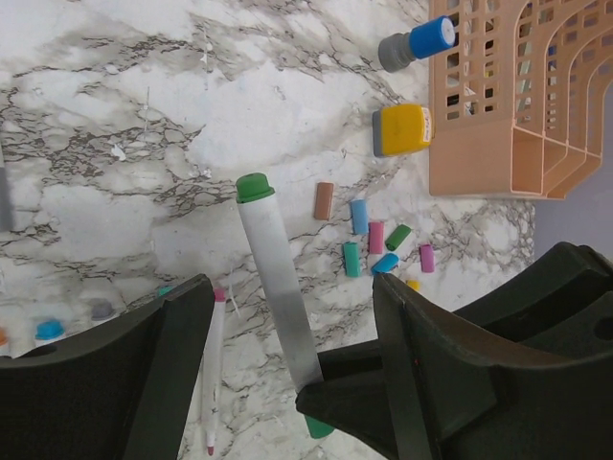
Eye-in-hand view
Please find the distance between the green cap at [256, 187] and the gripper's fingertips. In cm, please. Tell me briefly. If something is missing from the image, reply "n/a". Approximately 4.5 centimeters.
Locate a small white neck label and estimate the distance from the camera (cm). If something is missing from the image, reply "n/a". n/a
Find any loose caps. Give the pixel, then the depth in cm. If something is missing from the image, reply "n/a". [375, 241], 35.4 centimeters
